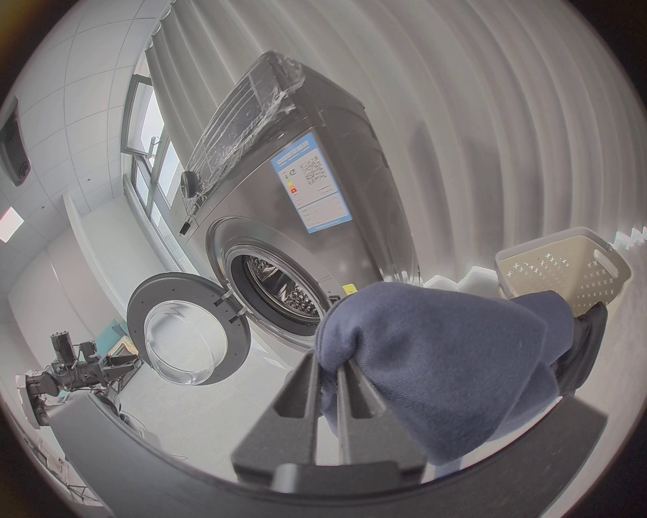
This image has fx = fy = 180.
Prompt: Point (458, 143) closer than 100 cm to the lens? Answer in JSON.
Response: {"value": true}

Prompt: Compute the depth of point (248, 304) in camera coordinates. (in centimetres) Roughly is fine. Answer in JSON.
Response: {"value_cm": 52}

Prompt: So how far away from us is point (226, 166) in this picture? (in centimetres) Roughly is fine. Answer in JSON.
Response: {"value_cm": 22}

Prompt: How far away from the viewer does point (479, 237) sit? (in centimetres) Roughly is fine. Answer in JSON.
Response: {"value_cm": 63}

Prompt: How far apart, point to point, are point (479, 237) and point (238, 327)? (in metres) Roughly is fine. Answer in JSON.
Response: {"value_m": 1.05}

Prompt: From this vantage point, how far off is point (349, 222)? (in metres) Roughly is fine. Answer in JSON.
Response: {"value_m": 0.20}

